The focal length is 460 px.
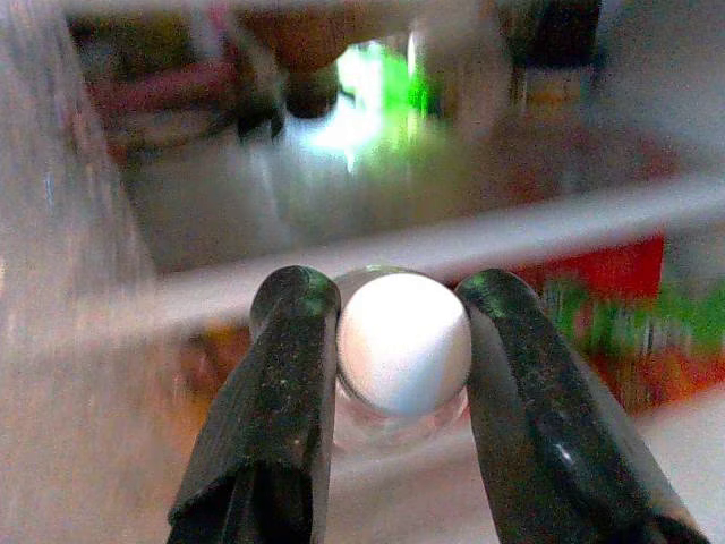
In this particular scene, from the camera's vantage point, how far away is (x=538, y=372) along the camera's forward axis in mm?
65

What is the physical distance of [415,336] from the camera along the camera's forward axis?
0.283 feet

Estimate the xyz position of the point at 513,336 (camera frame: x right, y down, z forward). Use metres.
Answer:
(0.023, 0.010, 0.073)

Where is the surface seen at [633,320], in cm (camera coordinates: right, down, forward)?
(24.8, 4.7, 42.9)

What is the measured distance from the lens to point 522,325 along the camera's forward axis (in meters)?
0.075

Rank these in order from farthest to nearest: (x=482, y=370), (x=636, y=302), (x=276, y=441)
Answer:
(x=636, y=302) → (x=482, y=370) → (x=276, y=441)

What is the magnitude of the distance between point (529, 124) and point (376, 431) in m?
0.507

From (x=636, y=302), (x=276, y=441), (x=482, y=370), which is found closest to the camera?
(x=276, y=441)

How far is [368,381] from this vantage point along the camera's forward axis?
0.085 m

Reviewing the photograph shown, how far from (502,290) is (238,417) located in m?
0.052

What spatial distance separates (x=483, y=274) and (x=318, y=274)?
0.034 meters

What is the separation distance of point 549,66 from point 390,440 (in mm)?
508

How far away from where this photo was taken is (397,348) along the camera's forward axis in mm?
86

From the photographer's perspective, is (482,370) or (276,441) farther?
(482,370)

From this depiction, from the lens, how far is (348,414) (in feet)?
0.299

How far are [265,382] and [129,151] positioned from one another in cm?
43.7

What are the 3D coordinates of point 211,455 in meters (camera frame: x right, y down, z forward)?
(-0.020, 0.024, 0.060)

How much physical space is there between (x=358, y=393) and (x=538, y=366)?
0.033 meters

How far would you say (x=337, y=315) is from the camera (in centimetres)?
9.1

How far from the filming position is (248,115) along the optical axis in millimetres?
443

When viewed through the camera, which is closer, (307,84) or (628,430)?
(628,430)

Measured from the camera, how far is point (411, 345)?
86 mm
